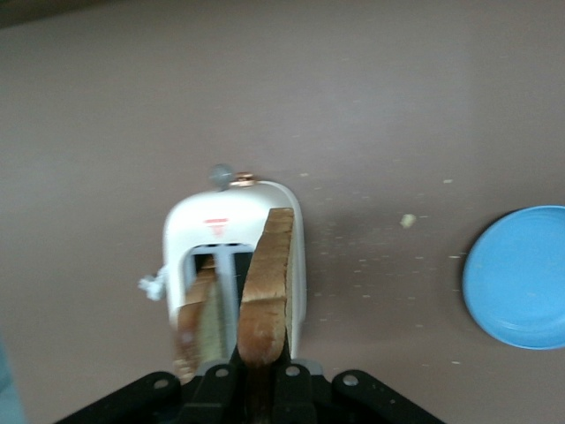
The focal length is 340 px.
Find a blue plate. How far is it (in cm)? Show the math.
Pixel: (515, 267)
Edges: (514, 212), (514, 345)
Span in pixels = 345 - 212 = 133 px
True span ~ 18.4 cm
Depth = focal length * true span / span in pixels = 340 * 18.4 / 133 = 47.0 cm
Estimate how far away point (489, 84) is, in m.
0.443
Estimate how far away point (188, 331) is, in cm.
28.0
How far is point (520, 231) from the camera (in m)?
0.460
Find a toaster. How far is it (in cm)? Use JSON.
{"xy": [221, 223], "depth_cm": 33.5}
